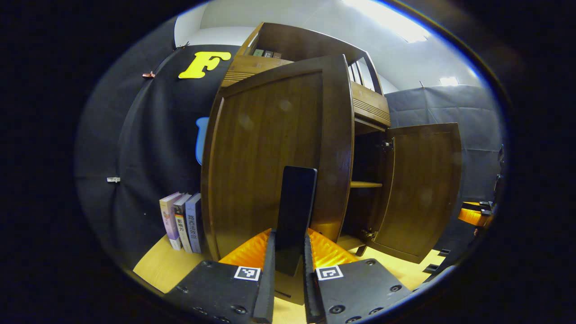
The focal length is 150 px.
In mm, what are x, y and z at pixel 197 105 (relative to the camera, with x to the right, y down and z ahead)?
(-499, -380, 632)

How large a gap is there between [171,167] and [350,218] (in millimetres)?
960

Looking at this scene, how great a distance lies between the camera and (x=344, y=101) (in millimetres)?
135

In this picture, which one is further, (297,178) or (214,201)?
(214,201)

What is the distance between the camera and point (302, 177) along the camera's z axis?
110 mm

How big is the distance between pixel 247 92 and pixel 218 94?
0.11m

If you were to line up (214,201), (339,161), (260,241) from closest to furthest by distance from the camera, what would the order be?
1. (260,241)
2. (339,161)
3. (214,201)

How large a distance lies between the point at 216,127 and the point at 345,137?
0.874 feet

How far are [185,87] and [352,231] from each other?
1.27m

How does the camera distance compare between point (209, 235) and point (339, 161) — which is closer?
point (339, 161)

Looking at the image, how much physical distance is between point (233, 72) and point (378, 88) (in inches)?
22.93

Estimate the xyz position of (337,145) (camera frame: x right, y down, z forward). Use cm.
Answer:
(5.3, -2.3, 14.0)

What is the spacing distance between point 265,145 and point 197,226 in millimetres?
437

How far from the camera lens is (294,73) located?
0.554 ft

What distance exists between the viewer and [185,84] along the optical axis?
0.58 meters

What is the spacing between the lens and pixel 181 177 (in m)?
0.62

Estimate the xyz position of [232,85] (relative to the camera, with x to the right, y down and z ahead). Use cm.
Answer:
(-12.2, -20.3, 26.3)

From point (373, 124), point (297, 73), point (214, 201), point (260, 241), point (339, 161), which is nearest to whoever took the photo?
point (260, 241)

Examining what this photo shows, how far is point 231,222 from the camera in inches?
9.54

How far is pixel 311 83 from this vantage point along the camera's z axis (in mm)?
159

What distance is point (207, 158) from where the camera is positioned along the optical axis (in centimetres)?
28.2

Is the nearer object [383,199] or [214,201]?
[214,201]

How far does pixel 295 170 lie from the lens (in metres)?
0.11
